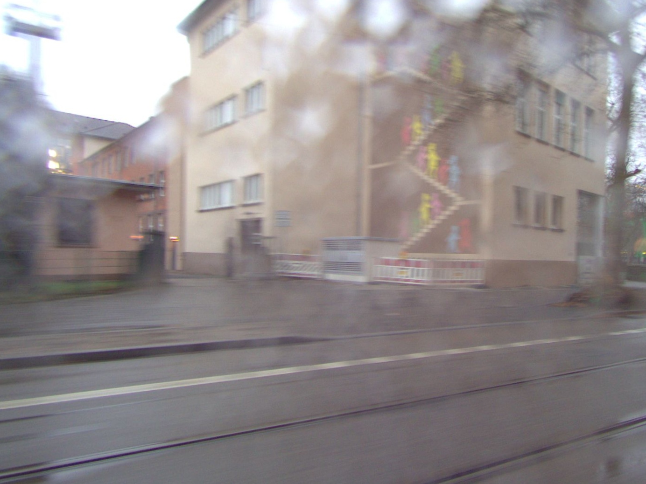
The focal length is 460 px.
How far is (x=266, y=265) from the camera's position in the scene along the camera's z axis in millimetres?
20058

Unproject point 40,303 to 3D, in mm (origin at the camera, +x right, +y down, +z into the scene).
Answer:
(-6077, 1301, 10456)

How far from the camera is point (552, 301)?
12.5 metres

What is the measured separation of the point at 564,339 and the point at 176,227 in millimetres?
30501

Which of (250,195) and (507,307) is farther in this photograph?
(250,195)

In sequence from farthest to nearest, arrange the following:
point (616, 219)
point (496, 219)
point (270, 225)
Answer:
point (270, 225) > point (496, 219) > point (616, 219)

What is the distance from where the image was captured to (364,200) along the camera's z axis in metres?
23.3

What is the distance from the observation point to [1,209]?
11305mm

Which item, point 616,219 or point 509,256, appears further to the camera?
point 509,256

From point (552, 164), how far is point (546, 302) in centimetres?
1090

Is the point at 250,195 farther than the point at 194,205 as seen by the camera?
No

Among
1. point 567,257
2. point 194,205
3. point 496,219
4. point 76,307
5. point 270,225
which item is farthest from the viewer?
point 194,205

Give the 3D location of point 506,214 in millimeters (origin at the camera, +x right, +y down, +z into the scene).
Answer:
(7541, -1110, 18402)

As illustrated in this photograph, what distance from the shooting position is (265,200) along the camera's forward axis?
1989 centimetres

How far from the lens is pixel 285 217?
19.9m

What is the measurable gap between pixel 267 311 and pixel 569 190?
51.7ft

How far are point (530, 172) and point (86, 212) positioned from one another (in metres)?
17.5

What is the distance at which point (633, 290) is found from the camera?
1276 centimetres

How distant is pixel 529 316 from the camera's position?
10332 mm

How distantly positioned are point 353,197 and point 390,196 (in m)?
2.39

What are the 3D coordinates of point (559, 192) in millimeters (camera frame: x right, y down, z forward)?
(11407, -2294, 21409)

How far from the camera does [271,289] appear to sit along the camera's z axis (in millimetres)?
19895

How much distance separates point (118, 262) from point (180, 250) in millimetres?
11328
